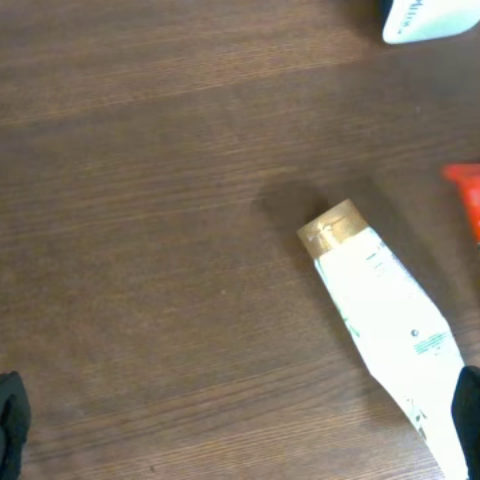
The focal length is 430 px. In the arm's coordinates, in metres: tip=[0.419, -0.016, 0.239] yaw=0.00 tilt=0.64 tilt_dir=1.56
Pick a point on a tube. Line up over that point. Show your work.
Tube: pixel (395, 322)
Going straight down, the gripper lands at: (238, 343)
Gap right in the image ~ 0.111 m
Gap up in the image ~ 0.018 m
Image right, in the arm's axes = (cos(yaw), sin(yaw)) = (cos(0.00), sin(0.00)) = (1.000, 0.000)
Image up, in the arm's axes = (-sin(yaw), cos(yaw)) = (0.000, 1.000)
Move = gap right * image right + gap up * image up = 0.111 * (1.000, 0.000) + 0.018 * (0.000, 1.000) = (0.111, 0.018) m
Target = tip + move = (0.419, -0.016) + (0.111, 0.018) = (0.530, 0.002) m
Length of the move = sqrt(0.111**2 + 0.018**2) = 0.112 m
Already lined up (within 0.02 m)? 0.112 >= 0.02, so no
